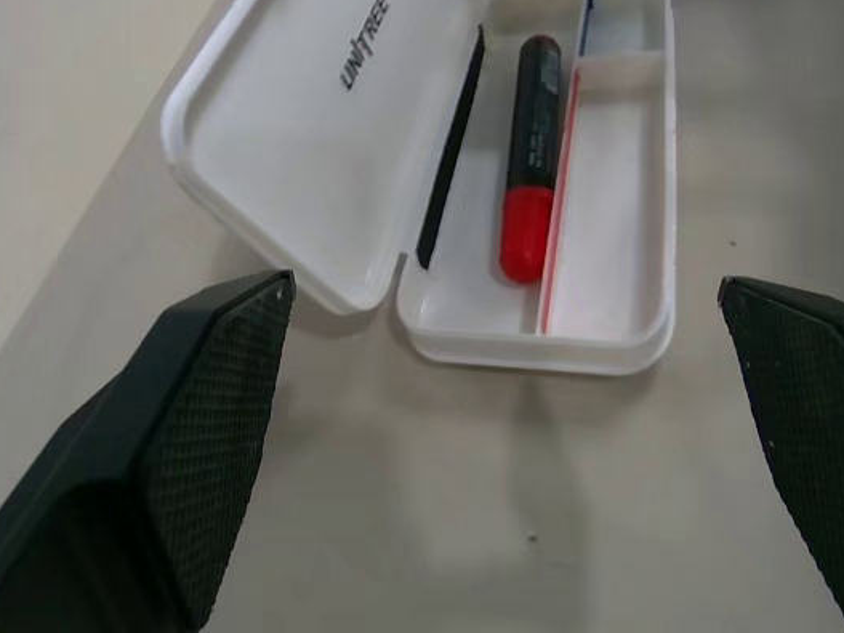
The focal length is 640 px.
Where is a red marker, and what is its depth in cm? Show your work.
Pixel: (537, 103)
Opposite edges: (510, 156), (556, 161)
Span in the image = sqrt((556 - 510)**2 + (161 - 156)**2) = 46 px
True span ~ 1.8 cm
Distance from the camera = focal length * true span / span in the image = 640 * 1.8 / 46 = 25.0 cm
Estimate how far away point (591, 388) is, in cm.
20.1
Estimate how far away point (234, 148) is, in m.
0.172
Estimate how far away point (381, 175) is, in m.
0.237
